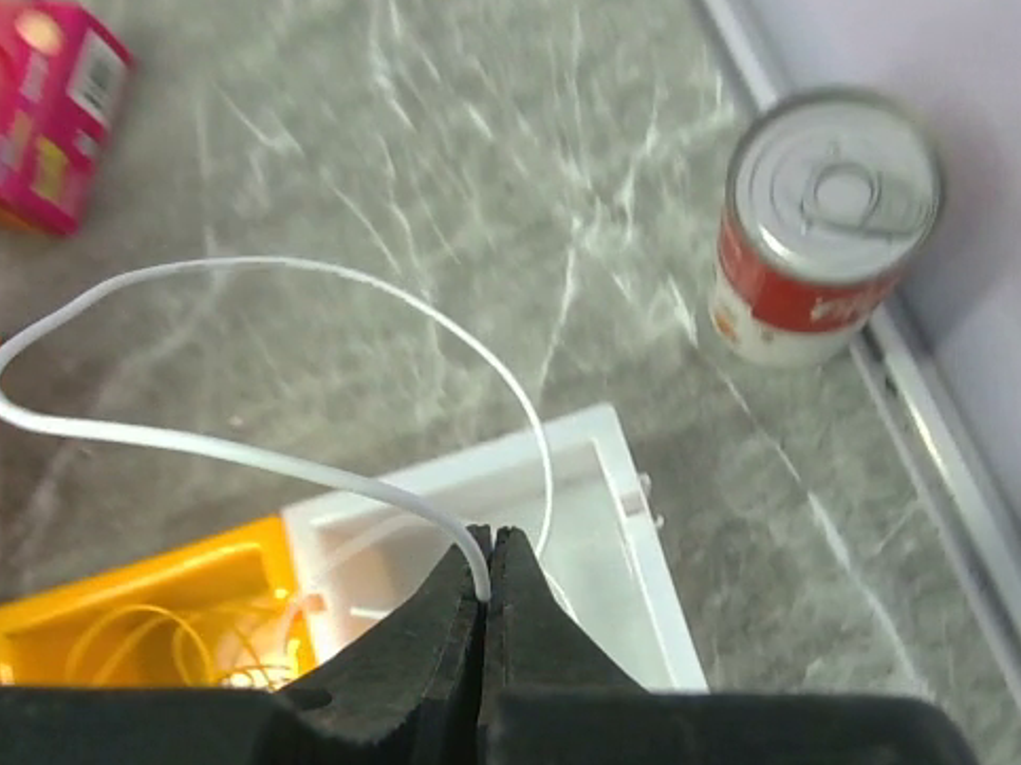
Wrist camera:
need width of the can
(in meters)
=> 0.061
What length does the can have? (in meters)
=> 0.104
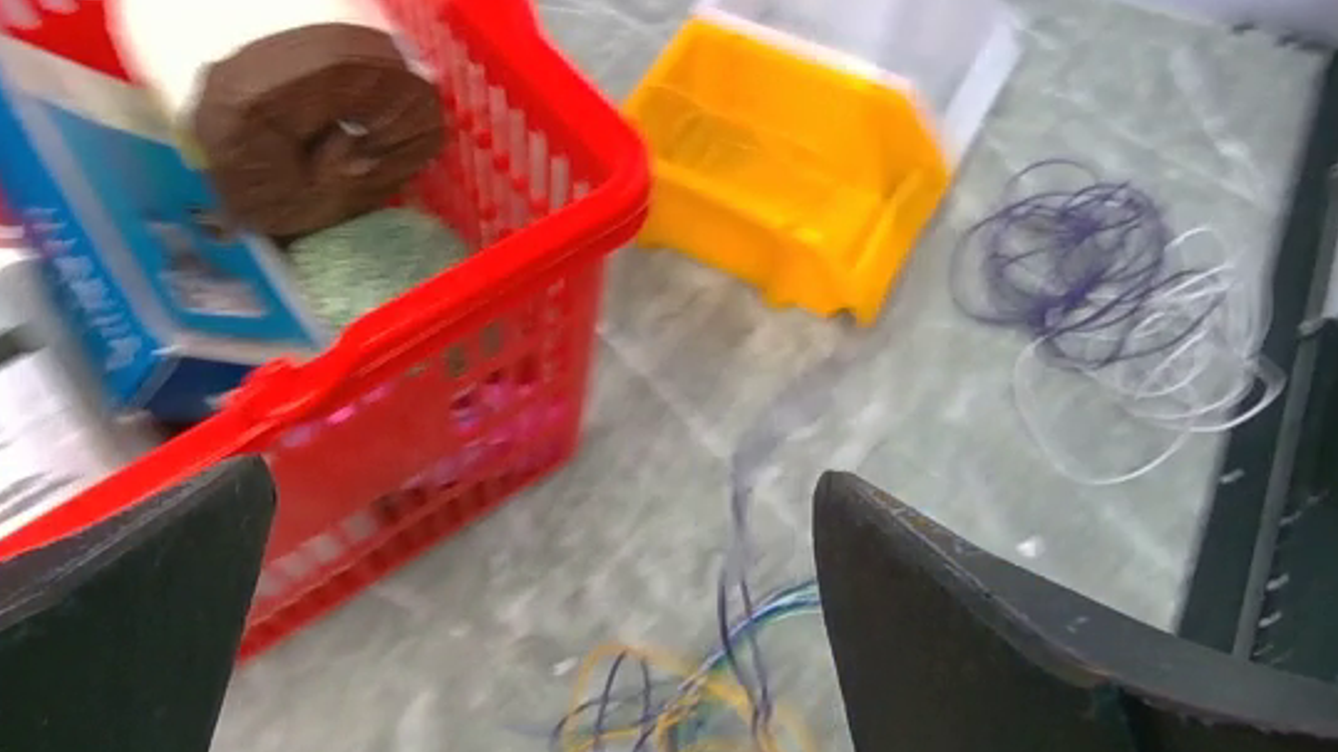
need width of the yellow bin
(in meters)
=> 0.130
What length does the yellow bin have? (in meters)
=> 0.182
